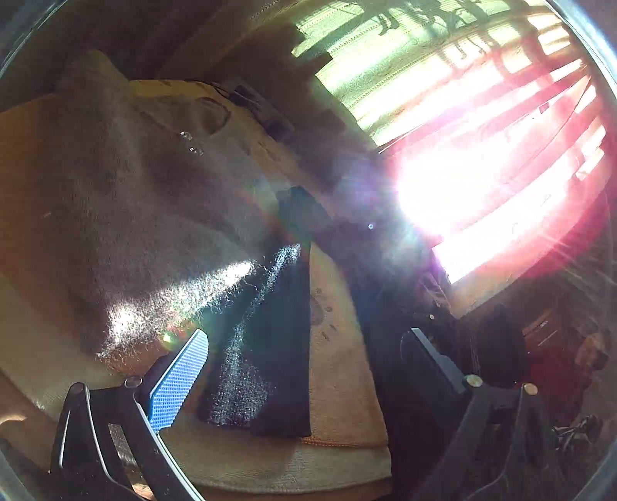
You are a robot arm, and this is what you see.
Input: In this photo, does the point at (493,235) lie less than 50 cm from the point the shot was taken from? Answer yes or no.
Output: no
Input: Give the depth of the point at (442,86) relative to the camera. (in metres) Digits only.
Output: 0.438
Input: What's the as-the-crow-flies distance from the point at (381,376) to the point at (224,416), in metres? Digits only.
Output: 0.228
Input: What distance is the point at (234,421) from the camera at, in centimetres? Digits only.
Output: 10.7
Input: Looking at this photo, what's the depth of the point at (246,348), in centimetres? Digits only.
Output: 14.2
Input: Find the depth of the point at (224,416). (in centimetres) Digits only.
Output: 10.4
